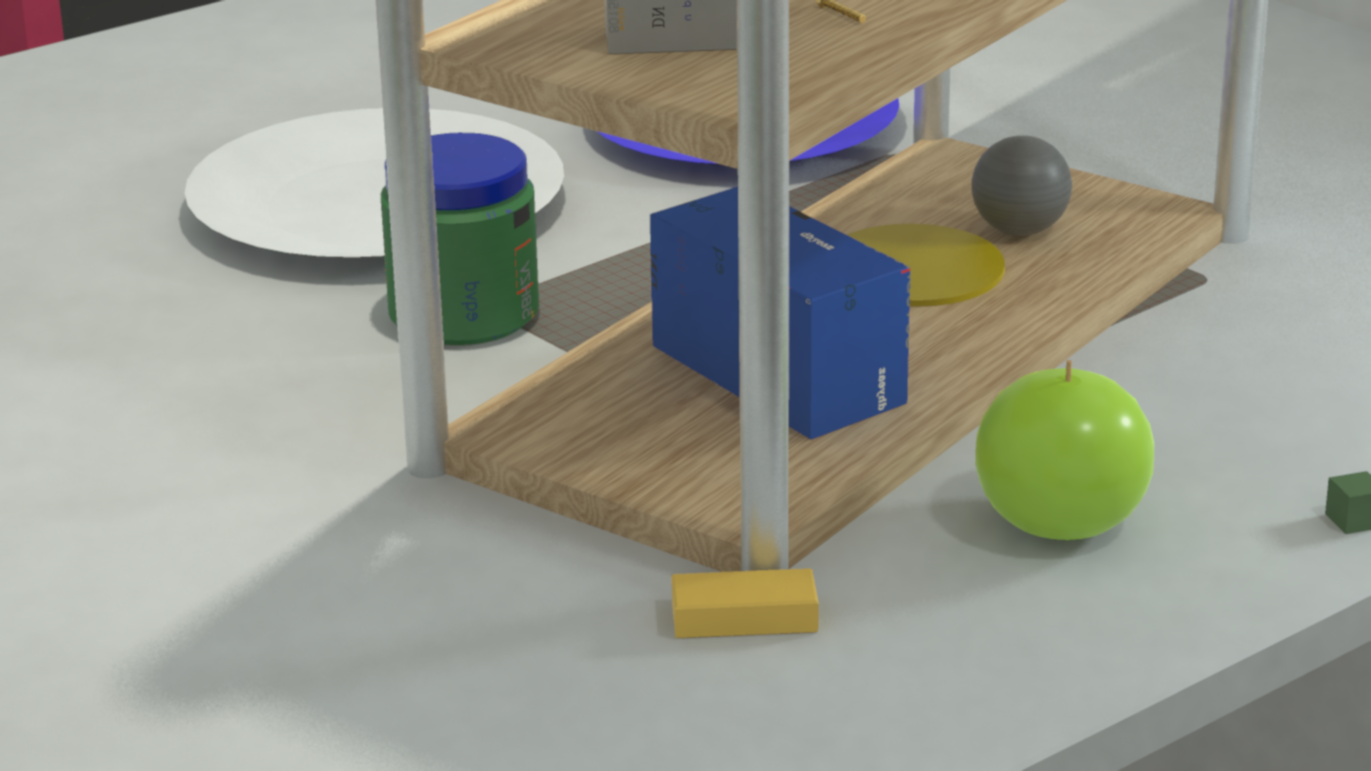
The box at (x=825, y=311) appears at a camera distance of 1.41 m.
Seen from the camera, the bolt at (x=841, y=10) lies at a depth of 1.37 m.
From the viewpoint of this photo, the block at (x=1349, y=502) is 1.37 m away.
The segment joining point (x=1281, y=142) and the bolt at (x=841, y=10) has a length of 0.53 m.
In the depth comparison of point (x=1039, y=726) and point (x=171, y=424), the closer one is point (x=1039, y=726).
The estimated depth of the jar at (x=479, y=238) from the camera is 1.54 m.
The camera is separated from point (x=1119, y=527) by 1.39 m.
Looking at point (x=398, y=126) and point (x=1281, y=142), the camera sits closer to point (x=398, y=126).
